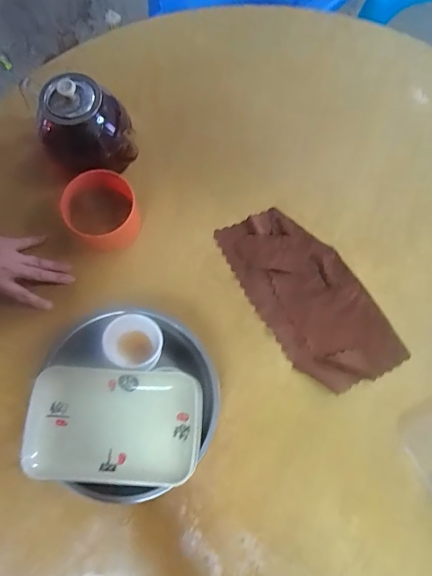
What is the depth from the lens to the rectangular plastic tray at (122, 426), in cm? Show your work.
Edges: (26, 419), (201, 431)
Actual span across the line of sight ≈ 20.1 cm
Apparent span = sqrt((201 - 26)^2 + (431 - 419)^2) = 175 px
Focal length ≈ 380 px
Depth = focal length * actual span / apparent span = 380 * 20.1 / 175 = 43.6 cm
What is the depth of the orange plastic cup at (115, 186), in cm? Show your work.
Edges: (59, 210), (139, 210)
Actual span across the line of sight ≈ 11.9 cm
Apparent span = 139 - 59 = 80 px
Depth = focal length * actual span / apparent span = 380 * 11.9 / 80 = 56.5 cm
